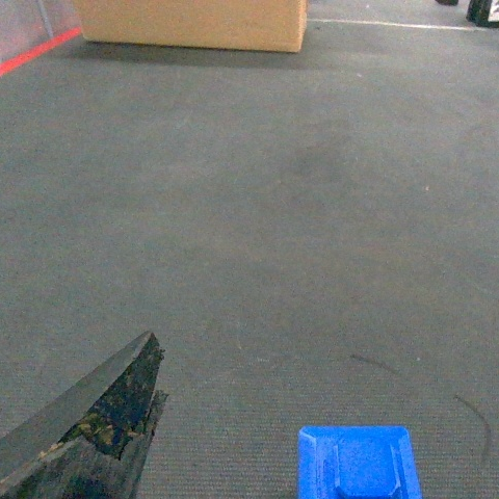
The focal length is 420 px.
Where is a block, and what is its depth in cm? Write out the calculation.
Pixel: (359, 463)
Edge pixels: (297, 462), (414, 462)
Span in pixels = 414 − 297 = 117 px
Real span ≈ 4.3 cm
Distance = focal length × real span / span in pixels = 420 × 4.3 / 117 = 15.4 cm
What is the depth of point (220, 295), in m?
0.33
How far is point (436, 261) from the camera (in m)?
0.37
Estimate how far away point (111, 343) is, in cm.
28.8
